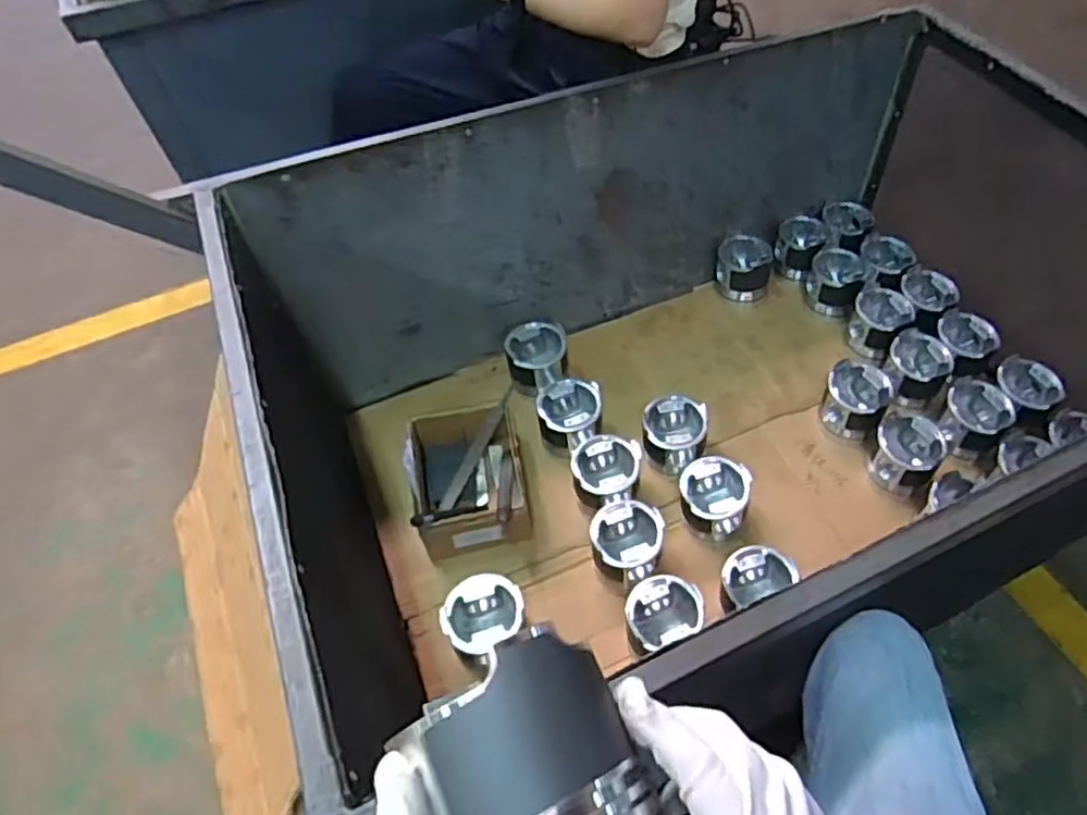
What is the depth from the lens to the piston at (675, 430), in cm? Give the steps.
Edge pixels: (675, 394), (675, 475)
Actual size parallel to the image plane ≈ 12.5 cm
Size in pixels = 475 - 394 = 81 px
Focal length ≈ 710 px
Distance = focal length × actual size / size in pixels = 710 × 12.5 / 81 = 109.6 cm
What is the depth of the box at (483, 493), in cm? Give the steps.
Edge pixels: (453, 411), (476, 550)
Actual size parallel to the image plane ≈ 20.6 cm
Size in pixels = √((476 - 453)² + (550 - 411)²) = 141 px
Distance = focal length × actual size / size in pixels = 710 × 20.6 / 141 = 103.7 cm
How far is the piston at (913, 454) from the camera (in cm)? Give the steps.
Edge pixels: (924, 415), (886, 491)
Actual size parallel to the image plane ≈ 12.7 cm
Size in pixels = √((924 - 886)² + (491 - 415)²) = 85 px
Distance = focal length × actual size / size in pixels = 710 × 12.7 / 85 = 106.1 cm
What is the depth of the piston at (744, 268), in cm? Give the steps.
Edge pixels: (743, 233), (743, 302)
Actual size parallel to the image plane ≈ 12.8 cm
Size in pixels = 302 - 233 = 69 px
Distance = focal length × actual size / size in pixels = 710 × 12.8 / 69 = 131.7 cm
